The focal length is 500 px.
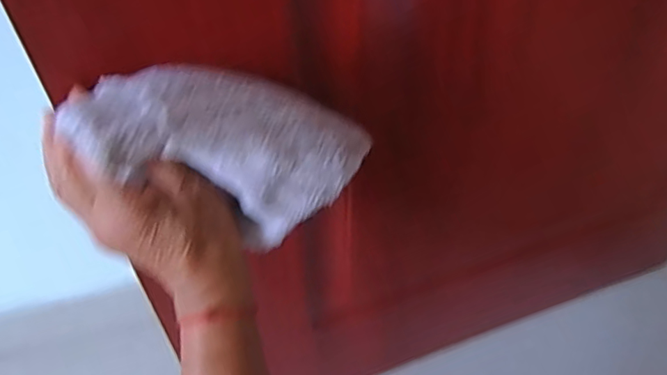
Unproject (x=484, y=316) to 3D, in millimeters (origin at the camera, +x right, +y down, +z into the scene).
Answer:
(217, 185, 722)

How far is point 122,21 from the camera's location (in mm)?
272

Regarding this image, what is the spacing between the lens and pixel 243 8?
0.292m

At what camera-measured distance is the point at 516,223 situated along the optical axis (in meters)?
0.607

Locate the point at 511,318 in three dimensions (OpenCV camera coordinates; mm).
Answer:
(272, 200, 769)

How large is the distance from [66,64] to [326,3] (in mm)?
156

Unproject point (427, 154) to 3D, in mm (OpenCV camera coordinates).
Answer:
(87, -30, 462)

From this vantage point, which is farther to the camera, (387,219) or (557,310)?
(557,310)

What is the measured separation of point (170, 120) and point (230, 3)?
105 millimetres

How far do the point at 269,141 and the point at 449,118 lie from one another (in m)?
0.226

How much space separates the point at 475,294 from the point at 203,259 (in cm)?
48.0

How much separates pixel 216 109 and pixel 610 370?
778mm

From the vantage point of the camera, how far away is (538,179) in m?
0.570

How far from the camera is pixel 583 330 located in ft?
2.593

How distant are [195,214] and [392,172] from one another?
22.5 cm

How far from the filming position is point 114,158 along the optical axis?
0.216 metres

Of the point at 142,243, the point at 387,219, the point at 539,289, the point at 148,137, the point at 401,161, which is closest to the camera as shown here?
the point at 148,137

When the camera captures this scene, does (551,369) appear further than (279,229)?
Yes

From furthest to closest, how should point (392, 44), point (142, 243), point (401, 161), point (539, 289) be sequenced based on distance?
point (539, 289) > point (401, 161) > point (392, 44) > point (142, 243)

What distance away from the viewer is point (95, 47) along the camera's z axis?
27.6 centimetres

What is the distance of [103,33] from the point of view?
273mm

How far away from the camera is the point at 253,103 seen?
0.783 ft

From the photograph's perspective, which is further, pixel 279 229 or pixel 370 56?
pixel 370 56
